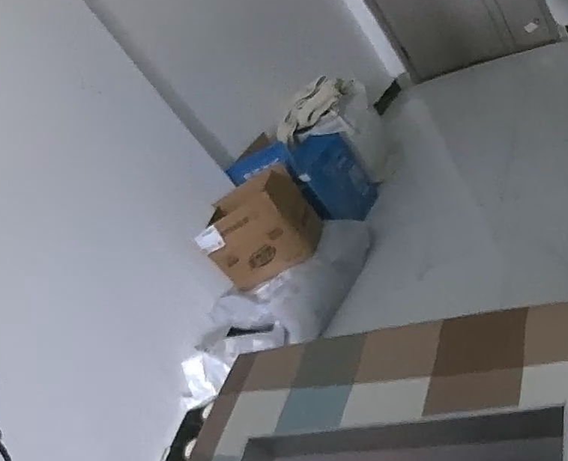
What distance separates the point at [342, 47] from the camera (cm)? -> 217.4 centimeters.
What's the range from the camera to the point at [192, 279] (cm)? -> Around 128.4 centimeters.
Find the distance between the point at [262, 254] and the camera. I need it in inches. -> I'd say 48.3 inches.
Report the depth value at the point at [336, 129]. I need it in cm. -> Roughly 147.9 centimeters from the viewpoint.
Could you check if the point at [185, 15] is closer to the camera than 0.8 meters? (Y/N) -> N
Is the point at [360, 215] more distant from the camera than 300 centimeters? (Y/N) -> N
